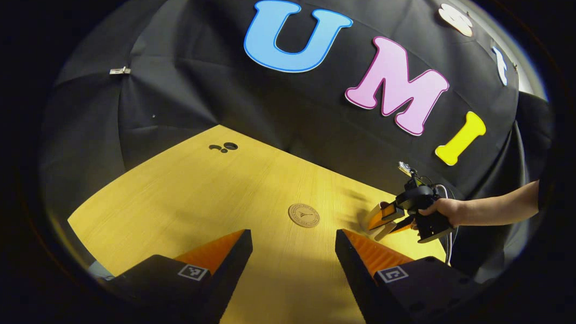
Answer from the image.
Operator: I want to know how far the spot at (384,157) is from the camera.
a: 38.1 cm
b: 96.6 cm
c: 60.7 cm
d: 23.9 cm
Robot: c: 60.7 cm
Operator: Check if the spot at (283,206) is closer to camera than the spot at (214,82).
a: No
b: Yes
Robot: b: Yes
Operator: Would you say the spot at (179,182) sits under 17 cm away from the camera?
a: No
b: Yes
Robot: a: No
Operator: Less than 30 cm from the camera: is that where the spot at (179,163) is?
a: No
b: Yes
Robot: a: No
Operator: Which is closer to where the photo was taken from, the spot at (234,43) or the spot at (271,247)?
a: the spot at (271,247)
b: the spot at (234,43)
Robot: a: the spot at (271,247)
